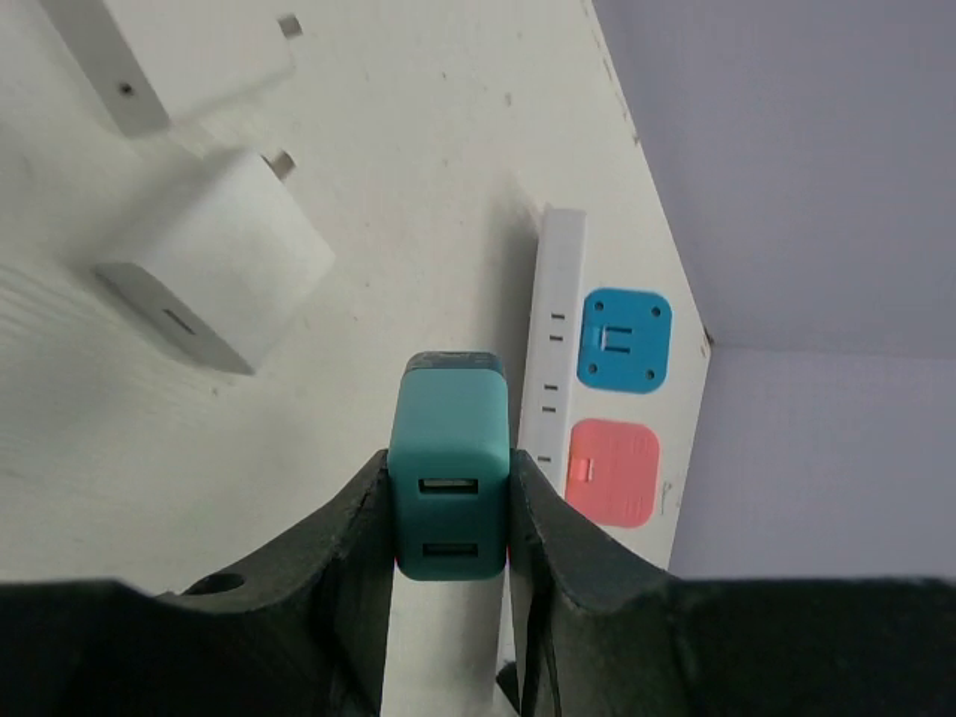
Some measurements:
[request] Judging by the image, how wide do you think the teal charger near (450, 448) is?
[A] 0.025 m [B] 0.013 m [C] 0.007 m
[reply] A
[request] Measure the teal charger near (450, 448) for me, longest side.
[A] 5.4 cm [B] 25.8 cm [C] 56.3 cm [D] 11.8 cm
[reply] A
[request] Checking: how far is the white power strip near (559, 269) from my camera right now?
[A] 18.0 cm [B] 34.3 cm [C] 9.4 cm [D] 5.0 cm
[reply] B
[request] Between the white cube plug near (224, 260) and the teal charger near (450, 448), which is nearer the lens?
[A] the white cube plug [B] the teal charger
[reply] B
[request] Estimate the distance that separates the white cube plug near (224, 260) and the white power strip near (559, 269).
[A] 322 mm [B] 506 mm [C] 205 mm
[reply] C
